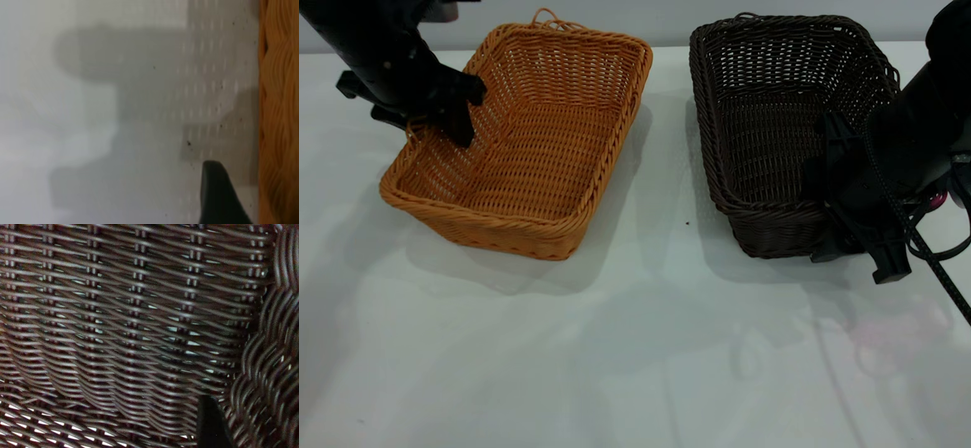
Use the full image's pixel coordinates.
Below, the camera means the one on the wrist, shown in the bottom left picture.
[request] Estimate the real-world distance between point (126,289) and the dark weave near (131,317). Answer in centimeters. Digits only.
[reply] 1.7
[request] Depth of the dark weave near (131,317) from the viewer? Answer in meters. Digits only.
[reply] 0.170
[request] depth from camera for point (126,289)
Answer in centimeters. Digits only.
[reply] 16.4
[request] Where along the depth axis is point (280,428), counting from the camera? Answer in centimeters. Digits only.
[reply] 12.7
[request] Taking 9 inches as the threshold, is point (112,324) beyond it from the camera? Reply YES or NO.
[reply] NO
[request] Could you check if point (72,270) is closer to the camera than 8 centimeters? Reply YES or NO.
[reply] NO
